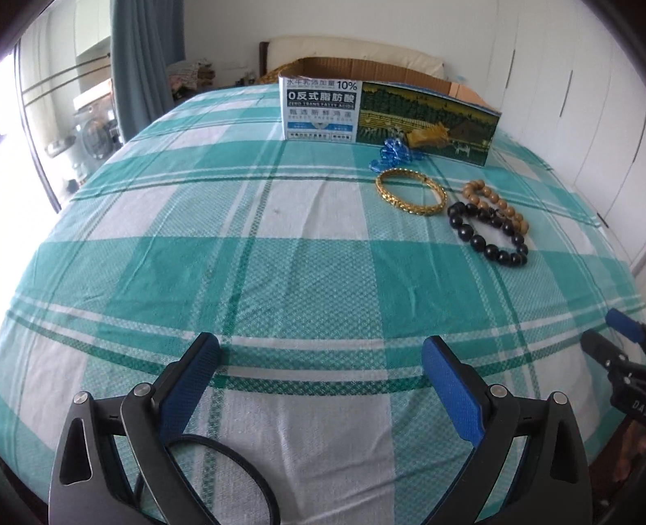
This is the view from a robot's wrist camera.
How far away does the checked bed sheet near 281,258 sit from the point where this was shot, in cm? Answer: 15.0
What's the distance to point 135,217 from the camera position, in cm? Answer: 17.4
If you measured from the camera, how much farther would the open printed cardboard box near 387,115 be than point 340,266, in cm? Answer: 9.5
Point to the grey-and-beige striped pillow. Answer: Not found
